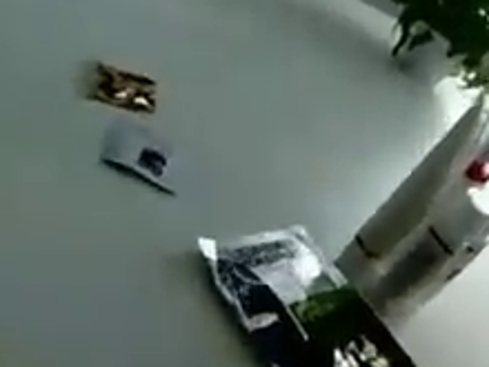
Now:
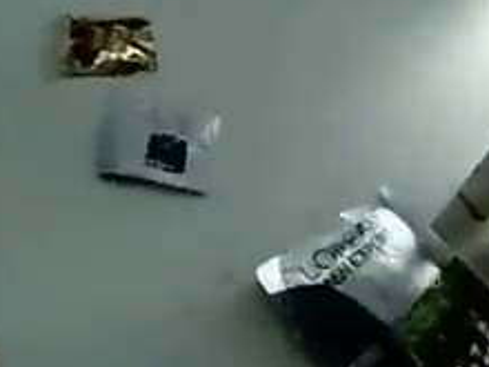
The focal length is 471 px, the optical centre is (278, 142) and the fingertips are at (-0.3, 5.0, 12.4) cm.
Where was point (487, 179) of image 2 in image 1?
[377, 223]
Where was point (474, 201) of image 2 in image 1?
[366, 241]
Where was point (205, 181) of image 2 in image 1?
[176, 186]
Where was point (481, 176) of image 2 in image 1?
[372, 222]
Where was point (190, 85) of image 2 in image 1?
[178, 128]
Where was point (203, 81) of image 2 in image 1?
[190, 128]
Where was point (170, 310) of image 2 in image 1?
[134, 263]
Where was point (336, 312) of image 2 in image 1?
[250, 285]
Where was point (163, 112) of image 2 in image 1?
[155, 137]
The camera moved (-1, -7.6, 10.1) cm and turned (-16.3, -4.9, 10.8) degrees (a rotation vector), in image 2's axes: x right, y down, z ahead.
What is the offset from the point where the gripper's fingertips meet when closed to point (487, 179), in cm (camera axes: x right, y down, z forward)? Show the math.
Match in image 1: (377, 223)
Lens distortion: large, but it mostly cancels out here
Corrected for the turn = (377, 223) rotated by (16.3, 4.9, -10.8) degrees = (421, 65)
Parallax in y = 65 - 179 = -114 px
Pixels from centre = 65 - 142 = -77 px
Depth = (focal length × move down - pixels from centre × move ahead) / parallax = (471 × (-7.6) - (-77) × 10.1) / (-114) = (-3579.6 - (-777.7)) / (-114) = -2801.9 / (-114) = 24.6 cm
Right of the camera ≈ 11.8 cm
Down from the camera ≈ 2.1 cm
From the fingertips = (right, down, depth) - fingertips = (11.8, 2.1, 24.6) - (-0.3, 5.0, 12.4) = (12.1, -2.9, 12.2) cm
Between the fingers? no
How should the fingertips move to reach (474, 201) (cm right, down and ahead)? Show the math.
Match in image 1: (366, 241)
Lens distortion: large, but it mostly cancels out here
Corrected for the turn = (366, 241) rotated by (16.3, 4.9, -10.8) degrees = (412, 85)
Parallax in y = 85 - 201 = -116 px
Pixels from centre = 85 - 142 = -57 px
Depth = (focal length × move down - pixels from centre × move ahead) / parallax = (471 × (-7.6) - (-57) × 10.1) / (-116) = (-3579.6 - (-575.7)) / (-116) = -3003.9 / (-116) = 25.9 cm
Right of the camera ≈ 11.6 cm
Down from the camera ≈ 3.5 cm
From the fingertips = (right, down, depth) - fingertips = (11.6, 3.5, 25.9) - (-0.3, 5.0, 12.4) = (11.9, -1.5, 13.5) cm
Between the fingers? no
